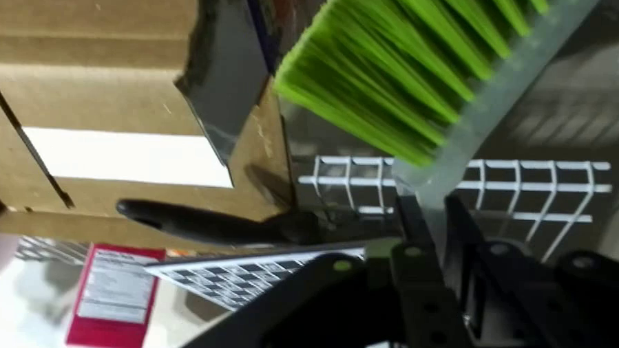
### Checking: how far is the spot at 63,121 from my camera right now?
around 38.7 cm

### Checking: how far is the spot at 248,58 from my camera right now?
around 29.2 cm

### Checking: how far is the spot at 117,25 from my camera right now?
around 37.5 cm

